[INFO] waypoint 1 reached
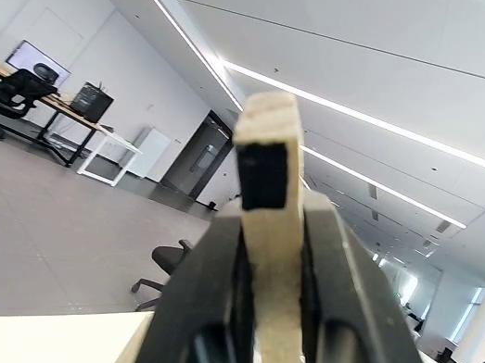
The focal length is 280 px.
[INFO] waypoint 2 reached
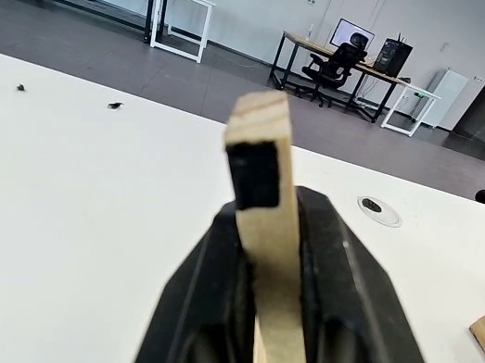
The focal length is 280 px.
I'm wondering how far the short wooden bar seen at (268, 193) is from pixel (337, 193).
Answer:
About 32.8 centimetres.
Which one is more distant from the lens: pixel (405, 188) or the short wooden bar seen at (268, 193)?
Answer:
Pixel (405, 188).
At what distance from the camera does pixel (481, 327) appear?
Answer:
About 22.8 centimetres.
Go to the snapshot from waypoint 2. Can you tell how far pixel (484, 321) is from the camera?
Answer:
About 22.9 centimetres.
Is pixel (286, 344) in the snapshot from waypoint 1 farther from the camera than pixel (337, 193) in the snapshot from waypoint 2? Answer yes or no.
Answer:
No.
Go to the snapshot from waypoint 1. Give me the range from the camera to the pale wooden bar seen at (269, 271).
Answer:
About 7.2 centimetres.
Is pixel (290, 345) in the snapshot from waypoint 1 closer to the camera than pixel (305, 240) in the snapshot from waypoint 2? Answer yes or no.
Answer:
No.
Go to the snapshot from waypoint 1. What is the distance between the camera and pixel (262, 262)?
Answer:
About 7.1 centimetres.
